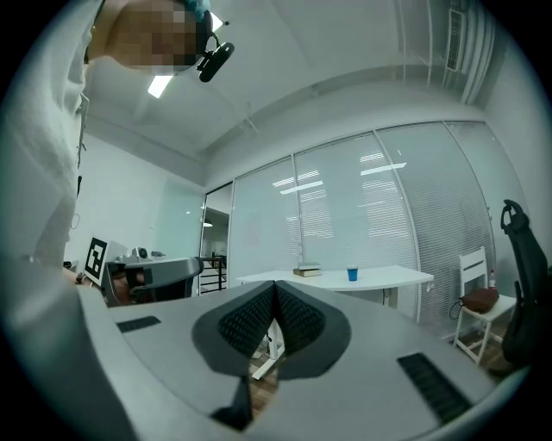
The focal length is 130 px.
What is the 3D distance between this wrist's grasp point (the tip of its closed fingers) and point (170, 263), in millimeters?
141

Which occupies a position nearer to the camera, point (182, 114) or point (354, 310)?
point (354, 310)

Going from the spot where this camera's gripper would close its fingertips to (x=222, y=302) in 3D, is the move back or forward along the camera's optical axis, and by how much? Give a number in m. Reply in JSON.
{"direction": "back", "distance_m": 0.036}

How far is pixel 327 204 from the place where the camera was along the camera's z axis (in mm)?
1330

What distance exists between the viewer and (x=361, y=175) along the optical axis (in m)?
1.222

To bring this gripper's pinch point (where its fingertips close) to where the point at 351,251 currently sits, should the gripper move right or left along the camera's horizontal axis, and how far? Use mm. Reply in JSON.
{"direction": "right", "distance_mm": 696}

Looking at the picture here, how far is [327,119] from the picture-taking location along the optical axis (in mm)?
1608

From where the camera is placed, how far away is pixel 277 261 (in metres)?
1.419

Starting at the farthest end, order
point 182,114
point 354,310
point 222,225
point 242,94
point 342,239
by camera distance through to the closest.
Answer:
1. point 222,225
2. point 182,114
3. point 242,94
4. point 342,239
5. point 354,310

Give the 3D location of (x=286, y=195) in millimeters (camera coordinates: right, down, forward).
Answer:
(114, -211, 1608)

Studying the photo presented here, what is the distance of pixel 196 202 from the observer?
2377 millimetres

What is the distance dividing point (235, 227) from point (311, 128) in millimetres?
1851

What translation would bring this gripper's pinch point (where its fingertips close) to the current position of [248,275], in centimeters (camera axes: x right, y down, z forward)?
(-35.7, 74.9, 142.4)

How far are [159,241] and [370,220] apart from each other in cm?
293.0

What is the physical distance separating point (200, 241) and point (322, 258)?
2205 millimetres

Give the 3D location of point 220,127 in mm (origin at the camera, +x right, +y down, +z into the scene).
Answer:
(-1137, -1690, 2196)

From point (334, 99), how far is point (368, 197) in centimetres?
179.4

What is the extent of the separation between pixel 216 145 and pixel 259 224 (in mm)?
2419

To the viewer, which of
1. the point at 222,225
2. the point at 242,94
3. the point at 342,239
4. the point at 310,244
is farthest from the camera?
the point at 222,225

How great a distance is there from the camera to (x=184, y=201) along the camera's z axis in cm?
218.5

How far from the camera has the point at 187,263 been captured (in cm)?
15.6

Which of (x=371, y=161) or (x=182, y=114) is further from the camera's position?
(x=182, y=114)

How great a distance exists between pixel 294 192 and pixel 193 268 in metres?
1.479

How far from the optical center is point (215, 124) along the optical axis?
2.144 m

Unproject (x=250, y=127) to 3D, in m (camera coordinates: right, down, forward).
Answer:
(-0.538, -1.693, 2.298)

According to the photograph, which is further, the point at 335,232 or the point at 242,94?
the point at 242,94

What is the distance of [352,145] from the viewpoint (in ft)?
4.425
